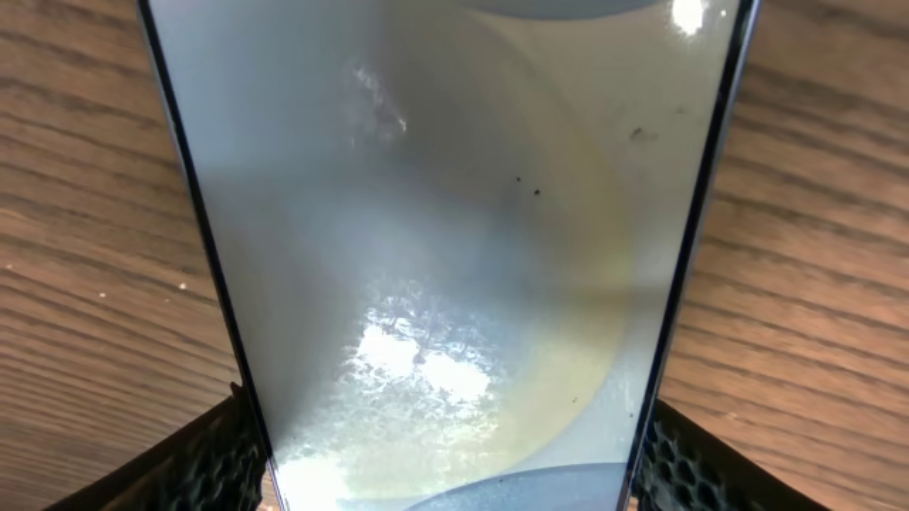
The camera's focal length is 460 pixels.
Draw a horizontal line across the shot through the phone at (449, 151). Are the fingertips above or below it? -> Below.
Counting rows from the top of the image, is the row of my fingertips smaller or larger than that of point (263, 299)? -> Larger.
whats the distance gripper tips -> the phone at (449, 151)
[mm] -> About 56 mm.
